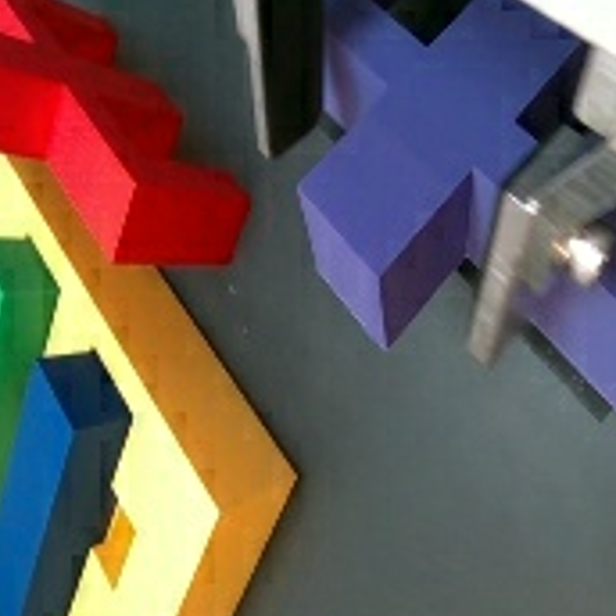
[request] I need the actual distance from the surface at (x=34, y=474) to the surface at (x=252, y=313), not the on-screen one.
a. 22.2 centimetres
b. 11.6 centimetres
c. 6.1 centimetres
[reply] b
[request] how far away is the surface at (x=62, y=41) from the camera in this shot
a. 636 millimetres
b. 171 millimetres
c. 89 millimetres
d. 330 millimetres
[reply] d
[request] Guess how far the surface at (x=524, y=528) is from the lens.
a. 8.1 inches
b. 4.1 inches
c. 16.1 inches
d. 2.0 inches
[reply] a
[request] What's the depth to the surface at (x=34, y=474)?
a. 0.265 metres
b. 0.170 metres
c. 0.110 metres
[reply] a
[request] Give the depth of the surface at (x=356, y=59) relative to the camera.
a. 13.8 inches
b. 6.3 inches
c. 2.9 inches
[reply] b
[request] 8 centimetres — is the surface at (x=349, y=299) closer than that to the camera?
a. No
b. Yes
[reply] a
